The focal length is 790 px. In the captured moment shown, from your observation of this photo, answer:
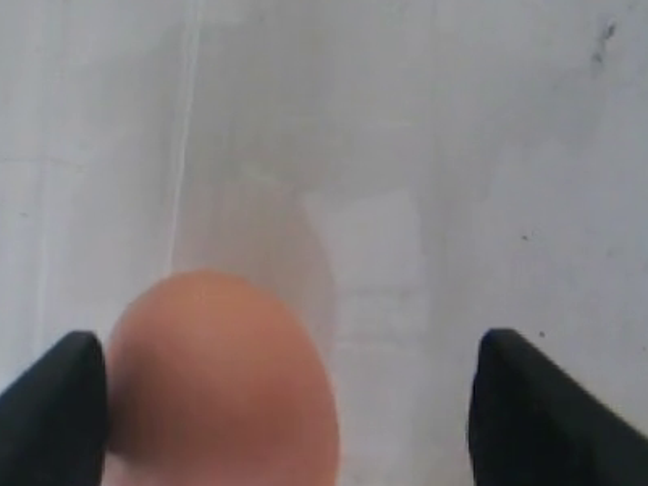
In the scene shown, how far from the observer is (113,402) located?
5.00 inches

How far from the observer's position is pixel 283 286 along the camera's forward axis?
155 millimetres

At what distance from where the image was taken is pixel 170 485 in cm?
12.3

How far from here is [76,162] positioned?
0.145 m

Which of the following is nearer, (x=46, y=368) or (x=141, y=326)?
(x=46, y=368)

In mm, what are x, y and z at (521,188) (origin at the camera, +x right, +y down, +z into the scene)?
(36, -10, 147)

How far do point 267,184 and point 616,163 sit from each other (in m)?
0.063

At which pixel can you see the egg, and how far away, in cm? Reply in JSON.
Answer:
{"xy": [223, 427], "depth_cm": 12.4}

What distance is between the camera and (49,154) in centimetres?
14.4

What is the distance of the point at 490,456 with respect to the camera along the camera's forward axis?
0.115 meters

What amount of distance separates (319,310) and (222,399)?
0.037m

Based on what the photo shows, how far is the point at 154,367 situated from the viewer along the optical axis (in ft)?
0.416

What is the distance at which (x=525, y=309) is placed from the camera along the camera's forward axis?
15.7cm

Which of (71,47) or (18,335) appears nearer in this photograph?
(71,47)

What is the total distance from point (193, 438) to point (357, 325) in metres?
0.046

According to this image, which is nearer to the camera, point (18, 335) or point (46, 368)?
point (46, 368)

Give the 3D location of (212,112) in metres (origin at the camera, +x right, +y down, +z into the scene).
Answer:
(-0.020, -0.024, 0.141)

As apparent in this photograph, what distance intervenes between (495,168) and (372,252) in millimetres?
28
